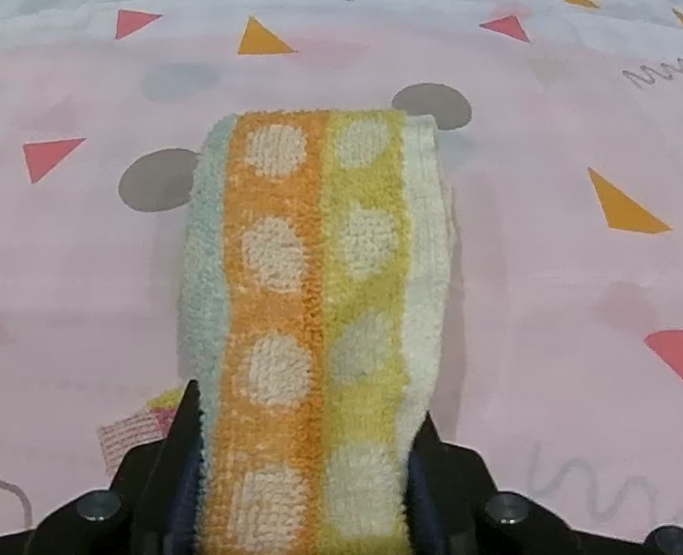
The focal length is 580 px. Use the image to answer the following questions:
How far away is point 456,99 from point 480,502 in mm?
170

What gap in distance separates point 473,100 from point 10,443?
198mm

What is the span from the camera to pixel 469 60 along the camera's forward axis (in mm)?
233

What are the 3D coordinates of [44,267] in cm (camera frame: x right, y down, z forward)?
(-9.0, -0.2, 15.7)

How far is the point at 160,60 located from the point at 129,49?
2.1cm

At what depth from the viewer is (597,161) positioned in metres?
0.19

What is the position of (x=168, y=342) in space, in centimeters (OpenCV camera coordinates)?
(-4.5, 1.7, 14.4)

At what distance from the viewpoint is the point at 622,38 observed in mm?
262

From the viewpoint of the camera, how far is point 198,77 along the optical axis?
0.723ft

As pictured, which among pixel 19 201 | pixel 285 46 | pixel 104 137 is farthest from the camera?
pixel 285 46

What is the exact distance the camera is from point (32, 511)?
0.369 ft

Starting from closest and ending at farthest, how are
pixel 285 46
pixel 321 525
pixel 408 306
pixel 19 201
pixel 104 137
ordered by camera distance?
pixel 321 525 < pixel 408 306 < pixel 19 201 < pixel 104 137 < pixel 285 46

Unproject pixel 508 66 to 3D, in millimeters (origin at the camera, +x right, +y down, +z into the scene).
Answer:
(74, -91, 233)

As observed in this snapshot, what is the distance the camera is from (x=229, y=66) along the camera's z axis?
0.738 feet

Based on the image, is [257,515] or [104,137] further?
[104,137]

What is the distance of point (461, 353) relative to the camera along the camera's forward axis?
0.14m

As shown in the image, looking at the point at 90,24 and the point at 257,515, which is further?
the point at 90,24

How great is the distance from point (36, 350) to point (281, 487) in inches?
3.54

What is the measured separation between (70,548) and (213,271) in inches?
2.38

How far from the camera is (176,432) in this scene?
0.304ft

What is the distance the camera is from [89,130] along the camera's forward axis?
199 millimetres

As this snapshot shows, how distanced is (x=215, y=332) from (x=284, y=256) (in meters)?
0.02

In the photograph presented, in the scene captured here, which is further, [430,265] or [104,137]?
[104,137]
